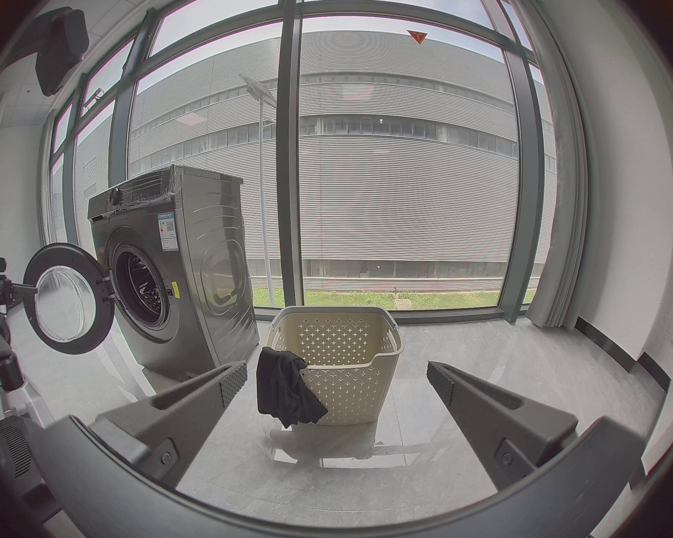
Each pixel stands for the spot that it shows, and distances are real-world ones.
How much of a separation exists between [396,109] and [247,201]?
3.148 feet

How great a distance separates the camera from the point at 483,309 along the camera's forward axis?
3.883ft

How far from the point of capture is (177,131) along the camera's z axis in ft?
2.855

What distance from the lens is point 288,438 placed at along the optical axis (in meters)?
0.504

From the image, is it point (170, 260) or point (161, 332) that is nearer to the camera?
point (170, 260)

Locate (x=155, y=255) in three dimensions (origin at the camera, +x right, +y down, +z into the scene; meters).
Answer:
(-0.550, -0.041, 0.452)

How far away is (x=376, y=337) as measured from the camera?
685mm

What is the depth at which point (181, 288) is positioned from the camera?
0.477 meters

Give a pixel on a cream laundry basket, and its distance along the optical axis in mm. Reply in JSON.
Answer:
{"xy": [362, 338], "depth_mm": 708}

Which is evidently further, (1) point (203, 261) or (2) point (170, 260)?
(1) point (203, 261)

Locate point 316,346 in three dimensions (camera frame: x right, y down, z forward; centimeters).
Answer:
(-7.8, 30.4, 72.5)

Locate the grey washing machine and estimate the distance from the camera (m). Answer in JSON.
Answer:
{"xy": [213, 278], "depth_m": 0.594}

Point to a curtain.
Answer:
[562, 225]

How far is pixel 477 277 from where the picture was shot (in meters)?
1.119

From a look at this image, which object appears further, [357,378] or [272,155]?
[272,155]

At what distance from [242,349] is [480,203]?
149.4 centimetres

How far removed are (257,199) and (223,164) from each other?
12.56 inches

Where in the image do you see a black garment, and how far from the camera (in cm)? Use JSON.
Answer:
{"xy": [284, 386], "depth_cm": 41.2}

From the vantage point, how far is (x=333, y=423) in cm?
54.8

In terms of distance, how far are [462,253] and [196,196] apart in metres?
1.337

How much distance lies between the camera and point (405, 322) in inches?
45.81
